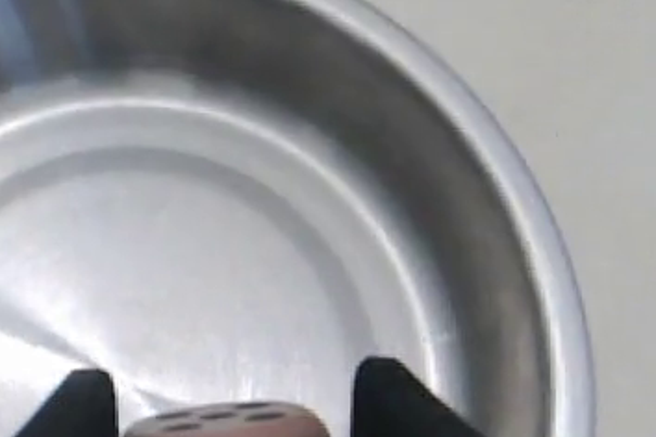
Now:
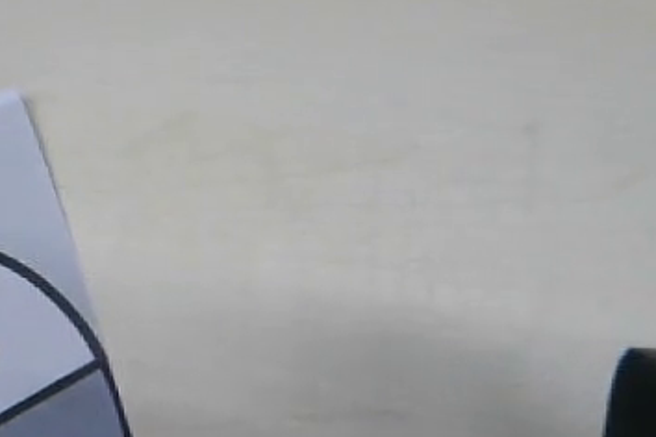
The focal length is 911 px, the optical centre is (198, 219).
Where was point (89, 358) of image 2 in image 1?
out of view
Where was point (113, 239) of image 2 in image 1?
out of view
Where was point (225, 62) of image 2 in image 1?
out of view
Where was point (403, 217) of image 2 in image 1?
out of view
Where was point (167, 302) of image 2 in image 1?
out of view
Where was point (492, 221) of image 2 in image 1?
out of view
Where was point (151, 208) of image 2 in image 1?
out of view
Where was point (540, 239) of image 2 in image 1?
out of view
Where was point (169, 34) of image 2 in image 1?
out of view
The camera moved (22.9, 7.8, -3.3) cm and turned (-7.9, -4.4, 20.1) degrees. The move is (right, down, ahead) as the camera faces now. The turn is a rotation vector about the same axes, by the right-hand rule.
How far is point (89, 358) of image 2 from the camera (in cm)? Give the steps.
Match in image 1: out of view, so can't triangulate
Estimated depth ≈ 20.0 cm
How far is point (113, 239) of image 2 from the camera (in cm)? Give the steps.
Match in image 1: out of view, so can't triangulate
Estimated depth ≈ 20.3 cm
